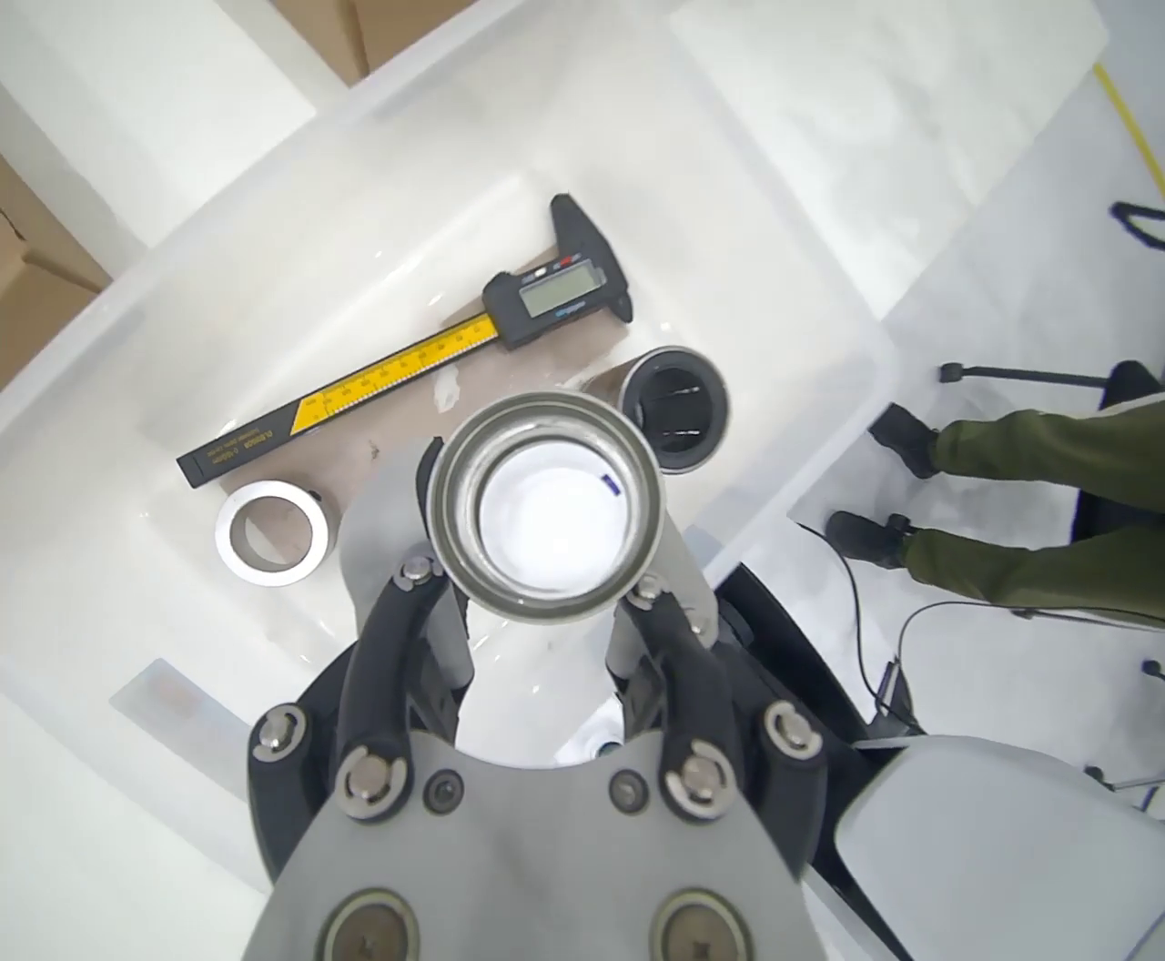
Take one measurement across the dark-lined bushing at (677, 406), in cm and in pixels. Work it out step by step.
True span ≈ 5.1 cm
Edges: (631, 361), (718, 447)
Span in pixels = sqrt((718 - 631)^2 + (447 - 361)^2) = 122 px
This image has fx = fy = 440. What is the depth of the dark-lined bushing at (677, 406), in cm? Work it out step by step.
Distance from the camera = focal length * true span / span in pixels = 440 * 5.1 / 122 = 18.4 cm
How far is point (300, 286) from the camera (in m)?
0.208
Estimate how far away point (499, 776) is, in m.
0.061
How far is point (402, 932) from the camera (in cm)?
4.6
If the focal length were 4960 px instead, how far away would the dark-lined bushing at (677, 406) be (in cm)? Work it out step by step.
Distance from the camera = focal length * true span / span in pixels = 4960 * 5.1 / 122 = 207.3 cm
